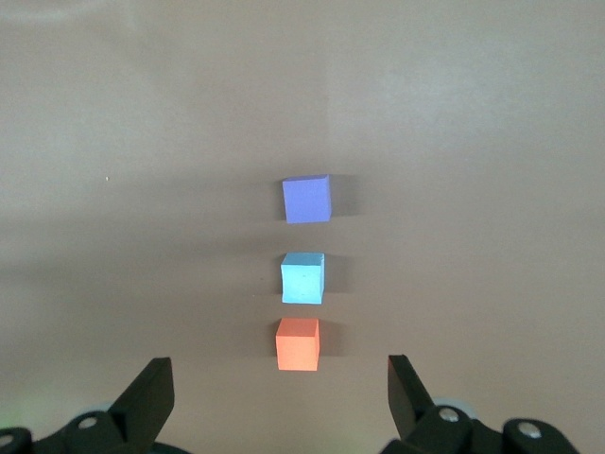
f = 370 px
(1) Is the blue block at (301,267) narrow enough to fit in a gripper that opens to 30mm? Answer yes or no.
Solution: no
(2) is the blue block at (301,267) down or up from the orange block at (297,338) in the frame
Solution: up
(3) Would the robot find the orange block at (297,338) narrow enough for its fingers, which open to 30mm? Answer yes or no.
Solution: no
